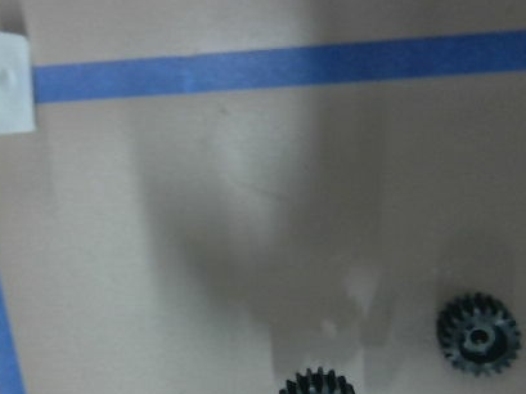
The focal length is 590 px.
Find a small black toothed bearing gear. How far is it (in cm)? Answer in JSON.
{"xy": [479, 334], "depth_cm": 17.5}
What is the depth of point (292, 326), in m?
0.184
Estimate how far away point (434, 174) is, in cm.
16.6
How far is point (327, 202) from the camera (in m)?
0.171
